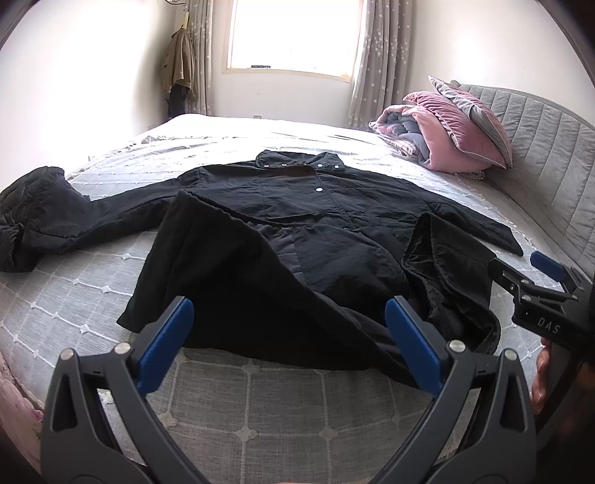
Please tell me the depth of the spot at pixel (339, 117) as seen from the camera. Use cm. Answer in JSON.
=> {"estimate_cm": 223.3}
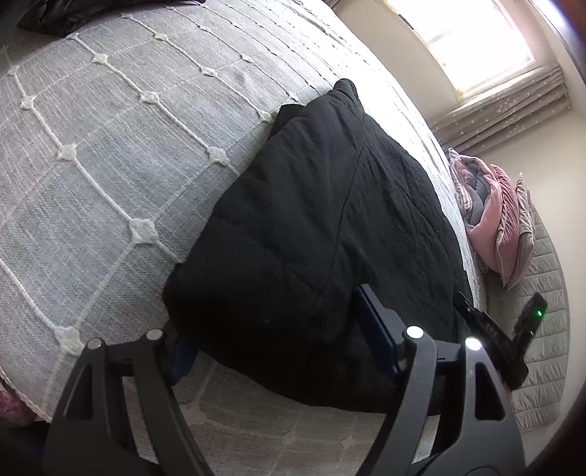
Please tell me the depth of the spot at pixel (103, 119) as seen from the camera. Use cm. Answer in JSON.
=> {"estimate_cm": 8.8}
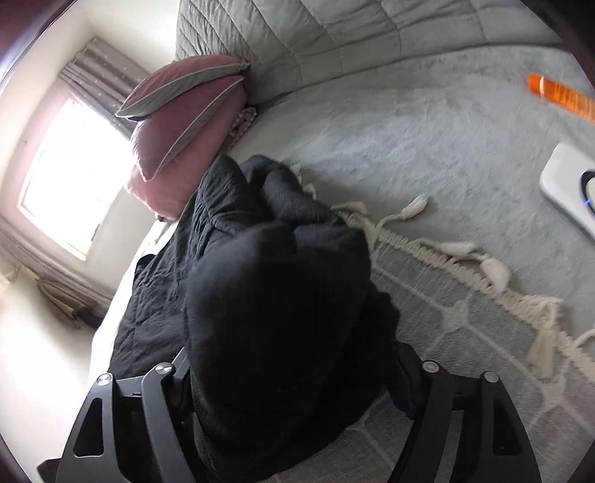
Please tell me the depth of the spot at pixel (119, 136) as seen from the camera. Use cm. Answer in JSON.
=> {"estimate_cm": 158.3}
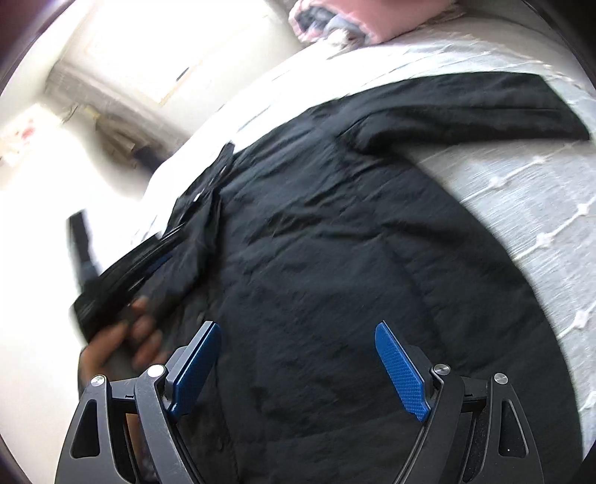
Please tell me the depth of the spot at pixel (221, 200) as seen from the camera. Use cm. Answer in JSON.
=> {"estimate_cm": 40.3}
